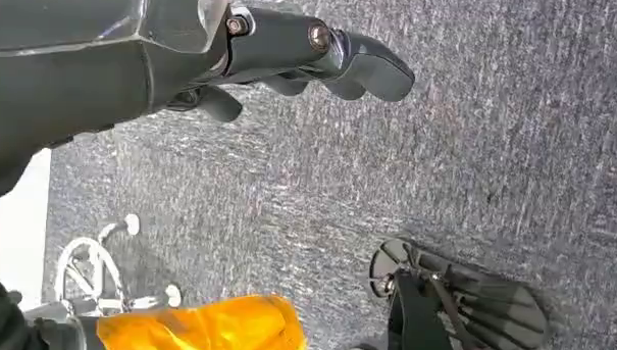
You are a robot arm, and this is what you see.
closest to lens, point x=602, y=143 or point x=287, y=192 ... point x=602, y=143
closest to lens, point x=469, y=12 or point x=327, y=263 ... point x=469, y=12
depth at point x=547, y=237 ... 49.7 centimetres
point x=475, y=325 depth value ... 52.3 centimetres
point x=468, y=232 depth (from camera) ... 54.4 centimetres
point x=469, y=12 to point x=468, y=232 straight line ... 26.8 centimetres
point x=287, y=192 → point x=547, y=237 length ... 36.6 centimetres
